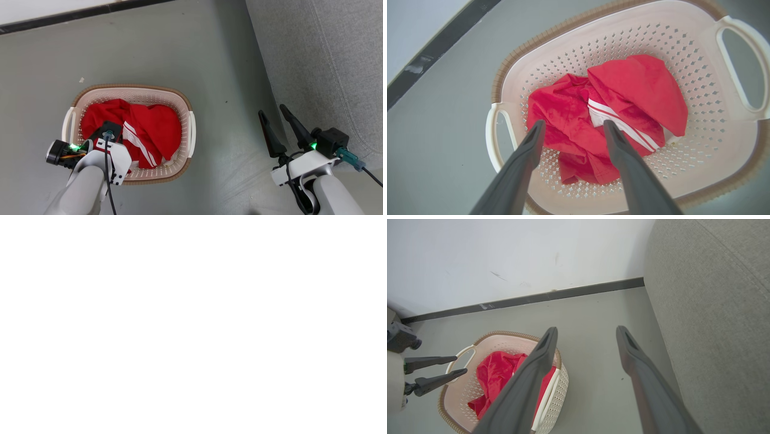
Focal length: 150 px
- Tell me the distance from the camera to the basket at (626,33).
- 19.0 cm
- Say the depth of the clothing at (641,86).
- 19.0 cm
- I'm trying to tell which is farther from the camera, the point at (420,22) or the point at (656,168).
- the point at (420,22)
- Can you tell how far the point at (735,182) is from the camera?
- 13.5 cm
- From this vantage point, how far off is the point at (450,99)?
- 35.6 cm
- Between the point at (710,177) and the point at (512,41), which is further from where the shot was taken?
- the point at (512,41)
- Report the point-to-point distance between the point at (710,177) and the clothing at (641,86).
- 12.9 cm
